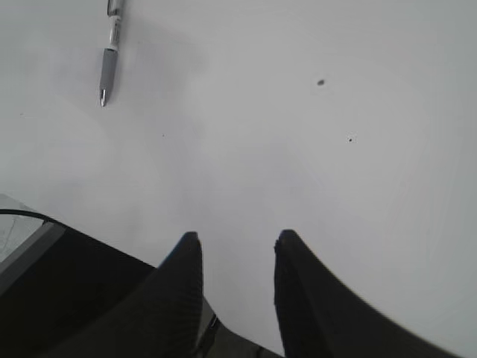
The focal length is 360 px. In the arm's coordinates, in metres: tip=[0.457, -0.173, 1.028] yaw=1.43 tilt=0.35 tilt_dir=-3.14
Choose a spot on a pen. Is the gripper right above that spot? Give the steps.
Pen: at (110, 63)
Spot straight below the gripper: (244, 170)
Gap right in the image ≈ -0.130 m
Gap up in the image ≈ 0.106 m
Image right, in the arm's axes = (cos(yaw), sin(yaw)) = (cos(1.43), sin(1.43)) = (0.140, 0.990)
Image up, in the arm's axes = (-sin(yaw), cos(yaw)) = (-0.990, 0.140)
Move = gap right * image right + gap up * image up = -0.130 * (0.140, 0.990) + 0.106 * (-0.990, 0.140) = (-0.123, -0.114) m
New position = tip + move = (0.457, -0.173) + (-0.123, -0.114) = (0.334, -0.287) m
Length of the move = sqrt((-0.123)^2 + (-0.114)^2) = 0.168 m
Lined up (within 0.02 m)? 0.168 >= 0.02, so no
